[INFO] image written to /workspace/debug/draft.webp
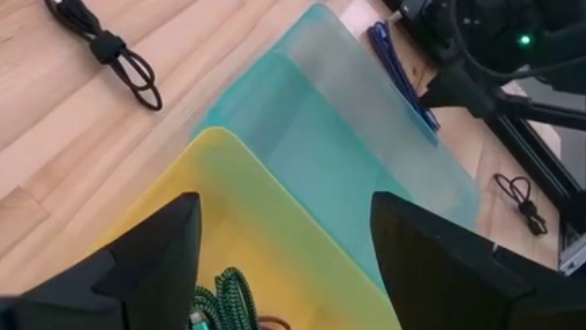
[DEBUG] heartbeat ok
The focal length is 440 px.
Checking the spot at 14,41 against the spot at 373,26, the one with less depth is the spot at 14,41.
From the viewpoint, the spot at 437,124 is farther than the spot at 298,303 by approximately 22.6 centimeters.
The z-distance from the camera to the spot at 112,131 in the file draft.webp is 30.2 centimeters.
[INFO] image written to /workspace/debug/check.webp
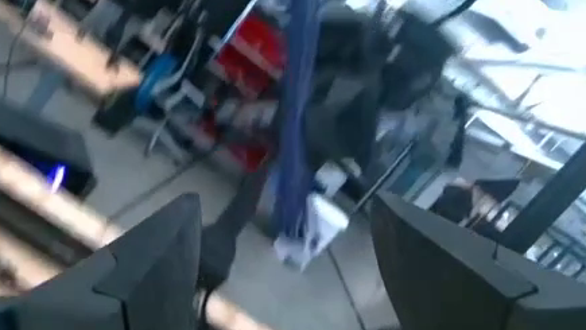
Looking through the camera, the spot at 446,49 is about 36.7 centimeters away.
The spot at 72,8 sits 396.5 centimeters from the camera.
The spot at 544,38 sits 370.5 centimeters from the camera.
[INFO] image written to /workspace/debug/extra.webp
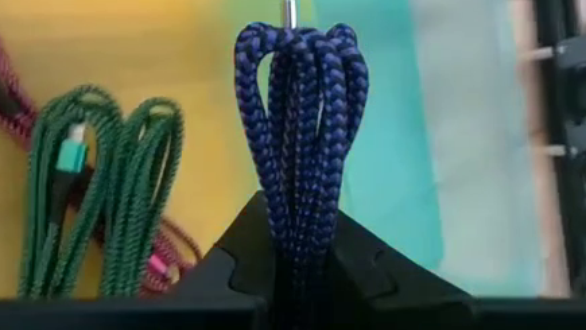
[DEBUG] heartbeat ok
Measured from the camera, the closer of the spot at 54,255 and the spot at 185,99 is the spot at 54,255.
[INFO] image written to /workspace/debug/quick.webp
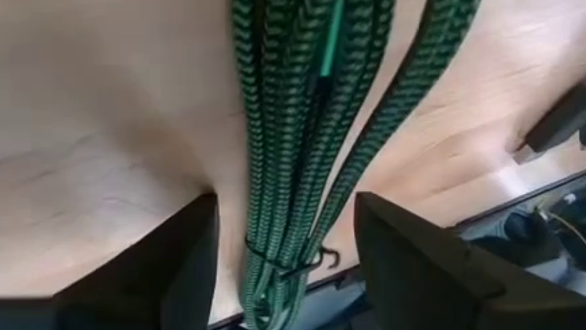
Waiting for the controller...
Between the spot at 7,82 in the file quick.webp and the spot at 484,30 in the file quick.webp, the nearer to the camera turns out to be the spot at 7,82 in the file quick.webp.
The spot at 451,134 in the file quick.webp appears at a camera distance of 14.8 centimeters.
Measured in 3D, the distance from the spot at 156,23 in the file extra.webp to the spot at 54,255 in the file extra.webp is 11.3 centimeters.
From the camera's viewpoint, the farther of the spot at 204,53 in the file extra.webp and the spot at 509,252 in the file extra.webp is the spot at 509,252 in the file extra.webp.
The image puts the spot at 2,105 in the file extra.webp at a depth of 14.1 centimeters.
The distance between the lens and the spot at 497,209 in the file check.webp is 474.5 centimeters.
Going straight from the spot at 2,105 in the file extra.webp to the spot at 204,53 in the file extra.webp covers 10.0 centimeters.
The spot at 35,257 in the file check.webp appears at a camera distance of 59.3 centimeters.
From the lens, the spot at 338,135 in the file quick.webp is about 8.8 centimeters away.
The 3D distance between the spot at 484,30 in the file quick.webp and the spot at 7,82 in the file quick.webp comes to 10.0 centimeters.
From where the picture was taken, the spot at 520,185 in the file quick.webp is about 24.6 centimeters away.
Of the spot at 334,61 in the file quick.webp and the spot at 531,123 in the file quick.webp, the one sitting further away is the spot at 531,123 in the file quick.webp.
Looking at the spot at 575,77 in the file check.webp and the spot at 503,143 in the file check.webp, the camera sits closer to the spot at 575,77 in the file check.webp.
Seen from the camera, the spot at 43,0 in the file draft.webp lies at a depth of 29.7 centimeters.
